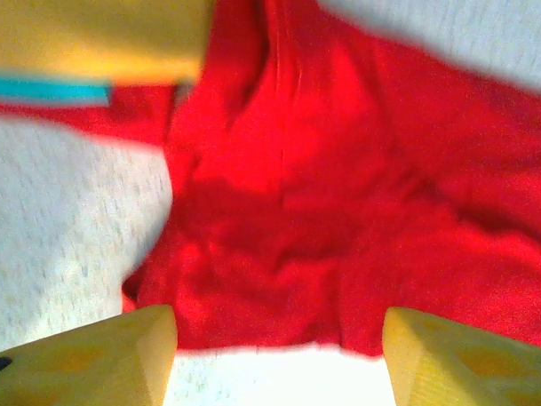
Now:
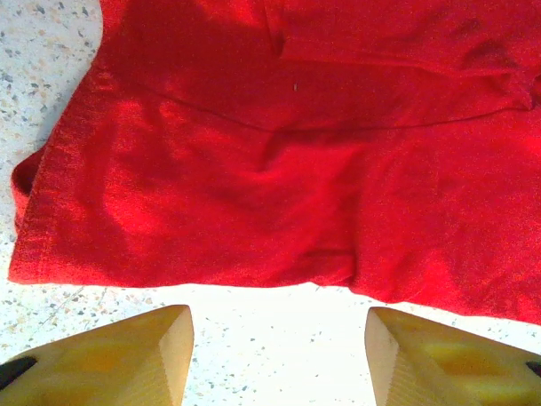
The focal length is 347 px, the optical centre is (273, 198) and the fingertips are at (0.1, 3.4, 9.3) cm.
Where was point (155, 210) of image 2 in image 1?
[207, 306]
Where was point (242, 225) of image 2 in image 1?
[263, 311]
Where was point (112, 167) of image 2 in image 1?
[180, 283]
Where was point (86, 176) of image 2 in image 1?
[166, 289]
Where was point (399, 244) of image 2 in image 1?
[371, 319]
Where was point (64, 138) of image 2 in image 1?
[152, 267]
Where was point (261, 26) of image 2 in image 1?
[268, 192]
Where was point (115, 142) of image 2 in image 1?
[183, 268]
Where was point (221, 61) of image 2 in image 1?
[245, 215]
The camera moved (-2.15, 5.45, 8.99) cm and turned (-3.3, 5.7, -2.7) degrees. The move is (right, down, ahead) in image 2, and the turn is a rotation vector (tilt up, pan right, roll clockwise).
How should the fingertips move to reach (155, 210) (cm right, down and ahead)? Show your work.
Match in image 1: (207, 306)
Lens distortion: small
Corrected for the turn = (207, 306) rotated by (3.3, -5.7, 2.7) degrees = (167, 283)
Parallax in y = 283 − 210 = 73 px
Pixels from centre = 283 − 198 = 85 px
Depth = (focal length × move down − pixels from centre × move ahead) ÷ parallax = (347 × 5.45 − 85 × 8.99) ÷ 73 = (1891.15 − 764.15) ÷ 73 = 1127 ÷ 73 = 15.4 cm
Right of the camera = (x − centre x) × depth ÷ focal length = (155 − 273) × 15.4 ÷ 347 = -5.2 cm
Down from the camera = (y − centre y) × depth ÷ focal length = (210 − 198) × 15.4 ÷ 347 = 0.5 cm
Offset = (right, down, depth) − fingertips = (-5.2, 0.5, 15.4) − (0.1, 3.4, 9.3) = (-5.3, -2.9, 6.1) cm
Would the fingertips close on that exact spot? no
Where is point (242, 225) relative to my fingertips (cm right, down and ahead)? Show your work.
Match in image 1: (263, 311)
Lens distortion: small
Corrected for the turn = (263, 311) rotated by (3.3, -5.7, 2.7) degrees = (224, 289)
Parallax in y = 289 − 225 = 64 px
Pixels from centre = 289 − 198 = 91 px
Depth = (focal length × move down − pixels from centre × move ahead) ÷ parallax = (347 × 5.45 − 91 × 8.99) ÷ 64 = (1891.15 − 818.09) ÷ 64 = 1073.06 ÷ 64 = 16.8 cm
Right of the camera = (x − centre x) × depth ÷ focal length = (242 − 273) × 16.8 ÷ 347 = -1.5 cm
Down from the camera = (y − centre y) × depth ÷ focal length = (225 − 198) × 16.8 ÷ 347 = 1.3 cm
Offset = (right, down, depth) − fingertips = (-1.5, 1.3, 16.8) − (0.1, 3.4, 9.3) = (-1.6, -2.1, 7.5) cm
Would the fingertips close on that exact spot? no
